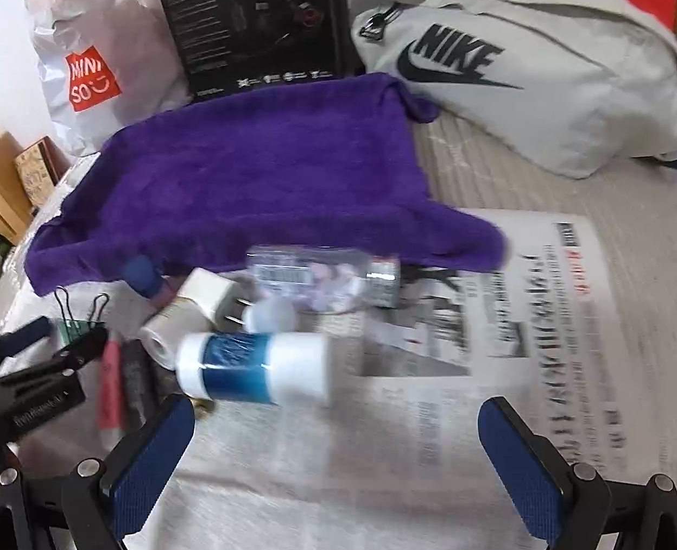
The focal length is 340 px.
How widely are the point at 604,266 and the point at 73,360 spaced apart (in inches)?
13.65

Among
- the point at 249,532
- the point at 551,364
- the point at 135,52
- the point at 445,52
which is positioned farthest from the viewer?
the point at 135,52

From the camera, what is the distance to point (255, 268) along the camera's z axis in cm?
17.7

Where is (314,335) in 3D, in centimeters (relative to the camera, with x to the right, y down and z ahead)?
(-1.1, 2.7, 14.7)

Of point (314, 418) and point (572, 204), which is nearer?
point (314, 418)

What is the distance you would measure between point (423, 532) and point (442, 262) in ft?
0.486

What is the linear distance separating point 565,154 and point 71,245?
422 mm

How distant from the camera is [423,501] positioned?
0.122m

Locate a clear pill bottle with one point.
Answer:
(324, 278)

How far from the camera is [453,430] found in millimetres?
141

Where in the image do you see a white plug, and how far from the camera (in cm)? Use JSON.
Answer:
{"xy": [213, 294], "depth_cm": 17.7}

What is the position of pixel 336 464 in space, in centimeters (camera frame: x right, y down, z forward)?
(-0.1, 8.8, 13.8)

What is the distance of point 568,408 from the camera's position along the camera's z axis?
0.136 meters

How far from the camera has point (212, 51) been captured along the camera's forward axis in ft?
1.119

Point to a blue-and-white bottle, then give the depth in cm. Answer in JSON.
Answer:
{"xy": [254, 375], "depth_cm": 13.9}

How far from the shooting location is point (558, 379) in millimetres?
147

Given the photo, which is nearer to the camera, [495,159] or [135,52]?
[495,159]

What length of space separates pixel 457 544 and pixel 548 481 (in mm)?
88

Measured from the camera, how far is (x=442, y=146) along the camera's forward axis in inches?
10.97

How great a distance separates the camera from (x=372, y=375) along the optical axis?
0.539 feet
